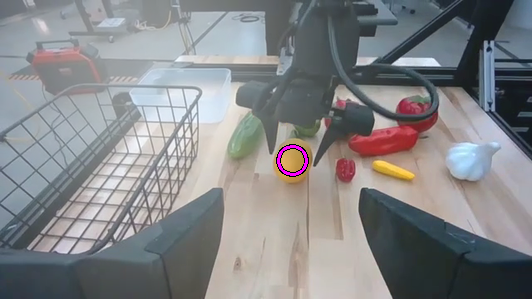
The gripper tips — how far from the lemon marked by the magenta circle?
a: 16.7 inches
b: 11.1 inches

b

